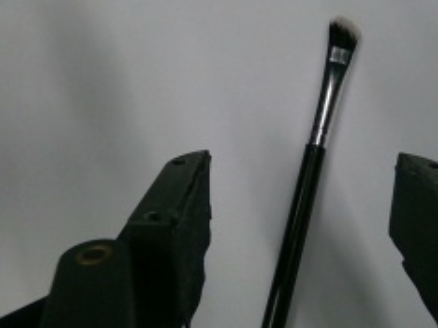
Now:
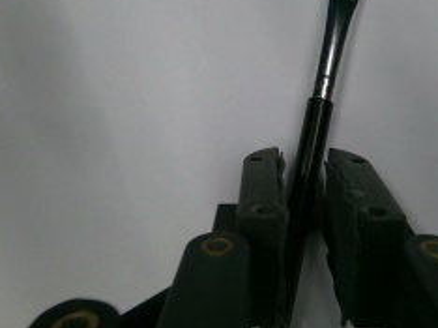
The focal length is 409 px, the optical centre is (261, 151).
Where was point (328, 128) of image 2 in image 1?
[320, 171]
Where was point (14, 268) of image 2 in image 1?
hidden
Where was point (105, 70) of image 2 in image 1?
[148, 123]
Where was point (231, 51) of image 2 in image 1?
[245, 107]
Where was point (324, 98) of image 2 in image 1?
[318, 145]
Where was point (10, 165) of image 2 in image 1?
[76, 197]
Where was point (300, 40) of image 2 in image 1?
[301, 97]
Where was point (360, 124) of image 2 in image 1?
[348, 166]
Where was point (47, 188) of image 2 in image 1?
[102, 215]
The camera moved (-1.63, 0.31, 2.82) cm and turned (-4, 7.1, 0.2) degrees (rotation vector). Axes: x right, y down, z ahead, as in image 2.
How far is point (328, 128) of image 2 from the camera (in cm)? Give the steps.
Same point in image 1: (320, 171)
Lens distortion: small
With the camera's turn undone = (320, 171) rotated by (4, -7.1, -0.2) degrees = (269, 142)
Disparity in x = 269 − 328 = -59 px
Pixels from centre = 269 − 261 = 8 px
Depth = (focal length × move right − pixels from centre × move ahead) ÷ disparity = (409 × (-1.63) − 8 × 2.82) ÷ (-59) = (-666.67 − 22.56) ÷ (-59) = -689.23 ÷ (-59) = 11.7 cm
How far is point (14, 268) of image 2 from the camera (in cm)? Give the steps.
Same point in image 1: hidden, so can't triangulate
Depth ≈ 11.3 cm
